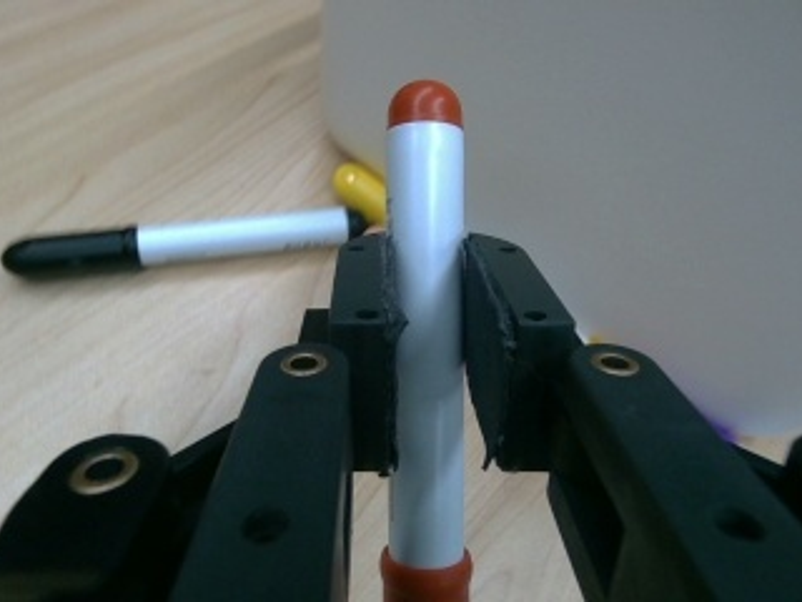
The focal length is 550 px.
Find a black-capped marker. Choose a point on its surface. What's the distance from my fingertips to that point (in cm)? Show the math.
Where the fingertips would meet: pixel (417, 277), depth: about 10.8 cm
Black-capped marker: pixel (136, 247), depth: about 20.1 cm
Ahead = object depth - fingertip depth = 20.1 - 10.8 = 9.3 cm
Right of the fingertips: about -10.0 cm
Down from the fingertips: about -1.5 cm
Straight-line distance = sqrt(ahead^2 + right^2 + down^2) = sqrt(9.3^2 + (-10.0)^2 + (-1.5)^2) = 13.7 cm
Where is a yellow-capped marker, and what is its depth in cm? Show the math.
Position in the image: (359, 184)
Opposite edges: (359, 164), (359, 211)
Apparent size = 211 - 164 = 47 px
Actual size: about 2.1 cm
Distance from the camera = focal length * actual size / apparent size = 550 * 2.1 / 47 = 24.6 cm
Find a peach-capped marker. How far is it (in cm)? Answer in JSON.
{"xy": [424, 558], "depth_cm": 11.3}
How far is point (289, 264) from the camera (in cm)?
22.5
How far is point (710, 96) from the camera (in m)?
0.13
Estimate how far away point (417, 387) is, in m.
0.11
